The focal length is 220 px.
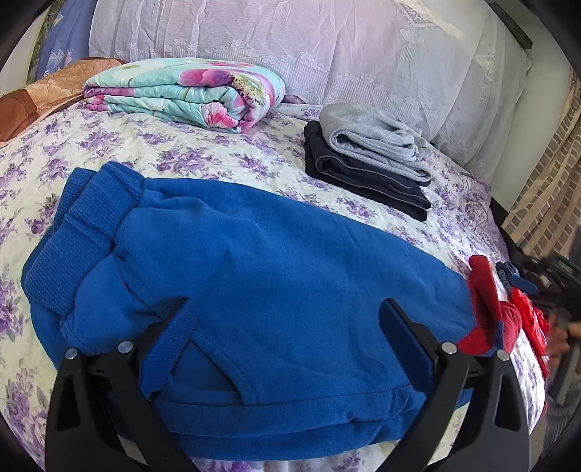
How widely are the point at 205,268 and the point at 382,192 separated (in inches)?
13.81

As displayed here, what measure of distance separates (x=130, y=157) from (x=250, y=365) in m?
0.246

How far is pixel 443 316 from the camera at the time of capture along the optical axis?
18.1cm

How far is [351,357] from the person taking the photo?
11.7 cm

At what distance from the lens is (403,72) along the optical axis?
1.764 feet

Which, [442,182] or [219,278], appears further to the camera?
[442,182]

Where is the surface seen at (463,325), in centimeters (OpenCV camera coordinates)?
(20.3, 9.9, 18.3)

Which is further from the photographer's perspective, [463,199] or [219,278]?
[463,199]

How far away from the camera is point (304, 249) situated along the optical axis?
0.163 meters

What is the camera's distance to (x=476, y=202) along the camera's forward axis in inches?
26.27

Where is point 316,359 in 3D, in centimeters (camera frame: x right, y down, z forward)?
(1.6, 6.6, 10.9)

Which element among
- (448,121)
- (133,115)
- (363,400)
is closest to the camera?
(363,400)

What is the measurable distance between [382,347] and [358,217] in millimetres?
208

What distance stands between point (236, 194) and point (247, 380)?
0.400 ft

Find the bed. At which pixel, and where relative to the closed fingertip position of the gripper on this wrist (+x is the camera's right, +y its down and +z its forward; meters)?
[225, 153], offset (-0.079, -0.146, 0.135)

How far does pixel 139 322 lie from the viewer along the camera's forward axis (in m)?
0.088

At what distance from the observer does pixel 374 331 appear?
135mm

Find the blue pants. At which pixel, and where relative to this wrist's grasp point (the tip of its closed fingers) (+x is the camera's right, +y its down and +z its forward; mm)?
[261, 275], offset (-15, -13, 0)

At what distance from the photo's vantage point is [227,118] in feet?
1.070
